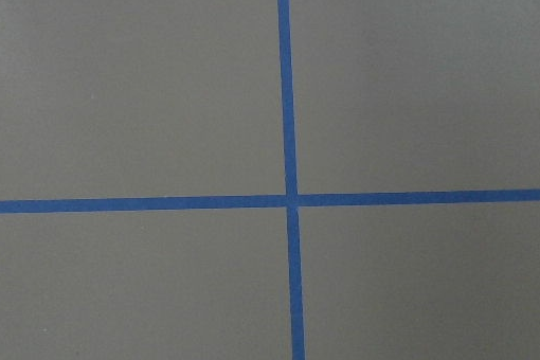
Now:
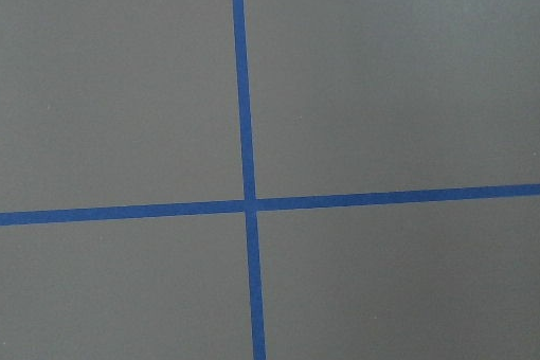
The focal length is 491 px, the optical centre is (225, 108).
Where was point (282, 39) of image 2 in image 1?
[327, 34]
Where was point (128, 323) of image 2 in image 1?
[167, 315]
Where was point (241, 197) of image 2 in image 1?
[283, 192]
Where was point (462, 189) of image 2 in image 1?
[510, 190]
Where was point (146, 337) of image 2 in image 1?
[185, 329]
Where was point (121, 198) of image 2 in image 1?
[162, 189]
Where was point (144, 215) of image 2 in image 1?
[185, 207]
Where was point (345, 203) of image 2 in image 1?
[389, 202]
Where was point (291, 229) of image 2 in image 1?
[333, 226]
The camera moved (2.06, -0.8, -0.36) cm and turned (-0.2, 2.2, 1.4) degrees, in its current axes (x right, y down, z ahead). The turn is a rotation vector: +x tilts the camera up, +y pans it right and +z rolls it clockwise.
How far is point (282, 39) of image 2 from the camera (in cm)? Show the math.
In image 1: (327, 34)
Lens distortion: small
Without the rotation = (327, 34) rotated by (0.2, -2.2, -1.4) degrees = (306, 31)
Parallax in x = 306 − 282 = 24 px
Pixels from centre = 306 − 225 = 81 px
Depth = (focal length × move right − pixels from centre × move ahead) / parallax = (491 × 2.06 − 81 × (-0.36)) / 24 = (1011.46 − (-29.16)) / 24 = 1040.62 / 24 = 43.4 cm
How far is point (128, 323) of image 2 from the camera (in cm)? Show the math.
In image 1: (167, 315)
Lens distortion: small
Without the rotation = (167, 315) rotated by (0.2, -2.2, -1.4) degrees = (153, 316)
Parallax in x = 153 − 128 = 25 px
Pixels from centre = 153 − 225 = -72 px
Depth = (focal length × move right − pixels from centre × move ahead) / parallax = (491 × 2.06 − (-72) × (-0.36)) / 25 = (1011.46 − 25.92) / 25 = 985.54 / 25 = 39.4 cm
